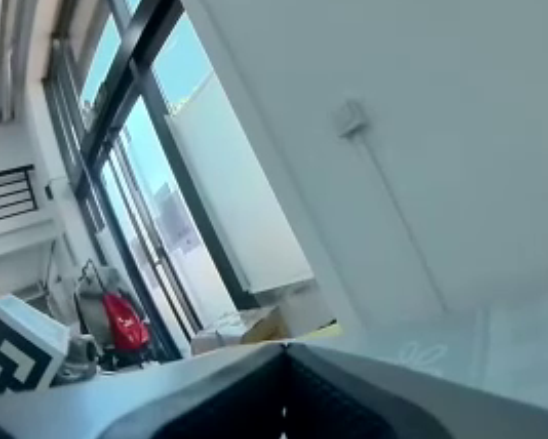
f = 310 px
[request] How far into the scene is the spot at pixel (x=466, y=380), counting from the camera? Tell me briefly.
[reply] Depth: 0.35 m.
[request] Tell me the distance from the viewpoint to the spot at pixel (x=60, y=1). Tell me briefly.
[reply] Depth: 2.68 m.
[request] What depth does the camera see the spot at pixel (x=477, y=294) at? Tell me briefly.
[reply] 0.72 m from the camera.
